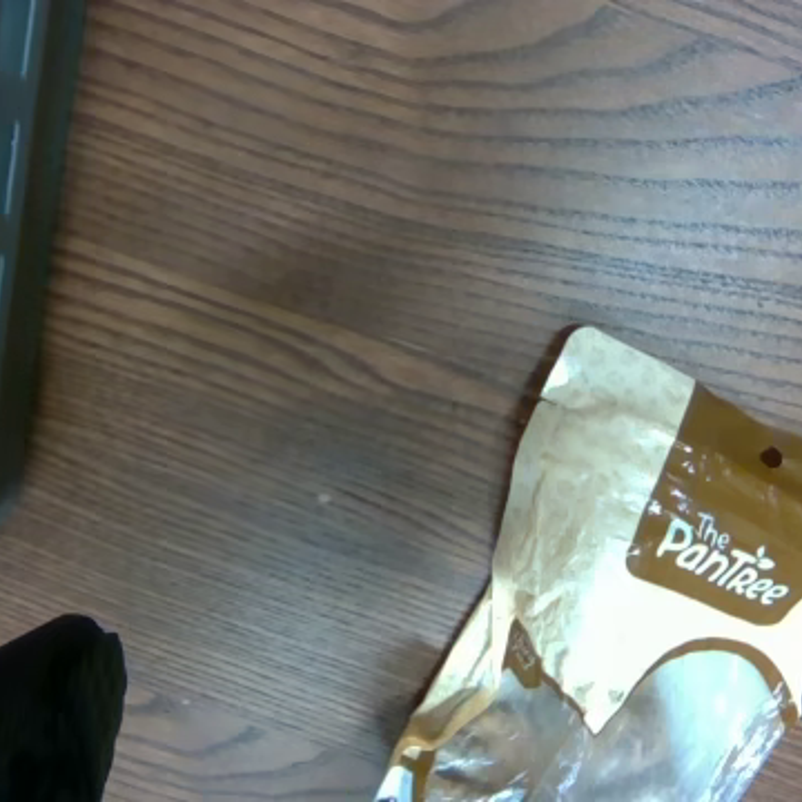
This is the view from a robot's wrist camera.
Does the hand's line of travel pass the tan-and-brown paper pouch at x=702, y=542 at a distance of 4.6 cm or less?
Nope
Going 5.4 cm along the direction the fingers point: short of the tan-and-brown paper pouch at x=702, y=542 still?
Yep
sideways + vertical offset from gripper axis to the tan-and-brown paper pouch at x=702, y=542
7.8 cm right, then 6.7 cm down
